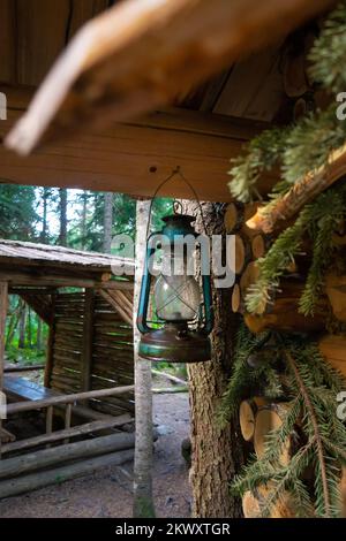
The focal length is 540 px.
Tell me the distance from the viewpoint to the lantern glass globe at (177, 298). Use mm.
864 millimetres.
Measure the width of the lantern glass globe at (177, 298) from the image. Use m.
0.081 metres.
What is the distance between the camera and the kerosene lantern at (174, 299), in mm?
865 millimetres.
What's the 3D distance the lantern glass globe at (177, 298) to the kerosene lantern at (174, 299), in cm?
0.4 centimetres.
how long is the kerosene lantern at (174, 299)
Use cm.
23.2 centimetres.
